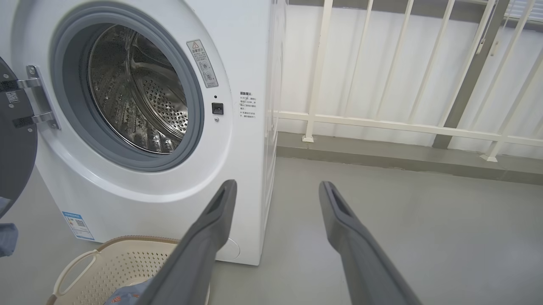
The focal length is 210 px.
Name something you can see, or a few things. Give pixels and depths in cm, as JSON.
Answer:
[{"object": "white railing", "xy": [381, 123], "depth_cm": 112.0}, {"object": "basket", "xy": [127, 254], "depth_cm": 50.2}, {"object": "low kerb", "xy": [403, 156], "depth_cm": 115.9}]

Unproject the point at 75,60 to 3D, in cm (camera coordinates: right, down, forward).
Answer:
(-38.9, -18.3, 40.3)

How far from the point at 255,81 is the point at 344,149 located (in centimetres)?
95.6

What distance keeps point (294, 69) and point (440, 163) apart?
0.928 m

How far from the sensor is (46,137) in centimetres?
45.2

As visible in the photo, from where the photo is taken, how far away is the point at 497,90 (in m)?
1.003

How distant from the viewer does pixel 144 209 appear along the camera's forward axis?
51.3 cm

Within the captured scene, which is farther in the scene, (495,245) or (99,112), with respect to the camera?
(495,245)

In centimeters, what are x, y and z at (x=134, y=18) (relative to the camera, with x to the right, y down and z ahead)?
(-22.5, -22.0, 33.7)

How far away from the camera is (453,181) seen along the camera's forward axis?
103.2cm

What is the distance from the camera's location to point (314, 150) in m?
1.136

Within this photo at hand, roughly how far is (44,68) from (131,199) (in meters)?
0.322

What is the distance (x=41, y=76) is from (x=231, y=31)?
0.407m

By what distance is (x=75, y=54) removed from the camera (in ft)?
1.286

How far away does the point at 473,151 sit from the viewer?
1216mm

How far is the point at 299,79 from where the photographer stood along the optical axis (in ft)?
3.678

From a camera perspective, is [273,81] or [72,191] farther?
[72,191]

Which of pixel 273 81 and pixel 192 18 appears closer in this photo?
pixel 192 18
